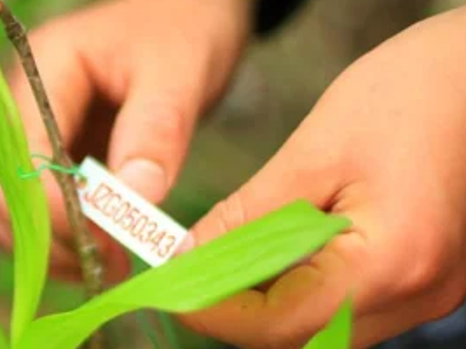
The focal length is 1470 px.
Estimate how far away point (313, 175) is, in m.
0.567
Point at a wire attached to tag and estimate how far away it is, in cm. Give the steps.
Pixel: (49, 166)
Edges: (20, 168), (82, 173)
Span in the image = sqrt((82 - 20)**2 + (173 - 168)**2) = 62 px
Real span ~ 2.5 cm
Distance from the camera = focal length * real span / span in the image = 1470 * 2.5 / 62 = 59.3 cm
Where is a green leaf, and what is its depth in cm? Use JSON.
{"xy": [166, 295], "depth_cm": 52.1}
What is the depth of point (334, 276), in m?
0.559
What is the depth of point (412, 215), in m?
0.549
